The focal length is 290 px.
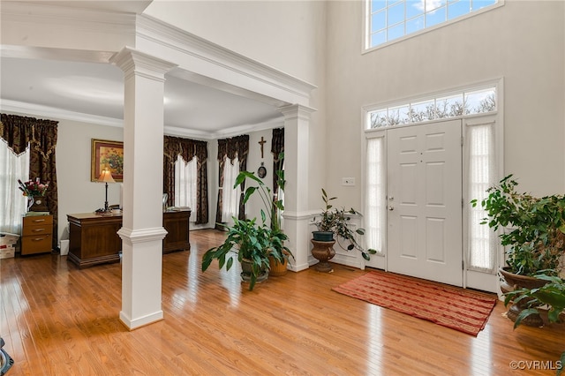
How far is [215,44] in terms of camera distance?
2992 mm

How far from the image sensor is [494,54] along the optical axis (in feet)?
10.7

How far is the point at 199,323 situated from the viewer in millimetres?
2559

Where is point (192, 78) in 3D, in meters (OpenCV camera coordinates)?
(-0.94, -1.15, 3.01)

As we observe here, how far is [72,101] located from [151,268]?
13.3ft

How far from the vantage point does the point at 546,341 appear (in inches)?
91.4

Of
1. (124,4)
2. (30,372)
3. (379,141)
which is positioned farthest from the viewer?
(379,141)

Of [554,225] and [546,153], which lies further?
[546,153]

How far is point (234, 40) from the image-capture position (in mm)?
3254

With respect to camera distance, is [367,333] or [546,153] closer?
[367,333]

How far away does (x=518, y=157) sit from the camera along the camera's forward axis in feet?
10.2

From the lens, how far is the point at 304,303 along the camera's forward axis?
9.93 feet

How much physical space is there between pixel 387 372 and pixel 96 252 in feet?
14.0

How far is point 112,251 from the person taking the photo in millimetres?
4520

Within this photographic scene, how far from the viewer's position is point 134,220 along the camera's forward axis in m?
2.42

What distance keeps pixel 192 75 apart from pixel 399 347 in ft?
10.1

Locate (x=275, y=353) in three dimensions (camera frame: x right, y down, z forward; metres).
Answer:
(-0.05, 1.22, 2.12)

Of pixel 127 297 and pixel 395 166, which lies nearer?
pixel 127 297

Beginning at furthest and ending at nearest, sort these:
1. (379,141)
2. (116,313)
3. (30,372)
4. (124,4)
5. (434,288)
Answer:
(379,141), (434,288), (116,313), (124,4), (30,372)

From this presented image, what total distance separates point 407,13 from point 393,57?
63 centimetres

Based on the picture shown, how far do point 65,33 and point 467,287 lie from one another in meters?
4.82

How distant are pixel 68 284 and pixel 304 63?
4.27m

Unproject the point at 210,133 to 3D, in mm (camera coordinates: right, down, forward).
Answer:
(-1971, -1487, 7906)
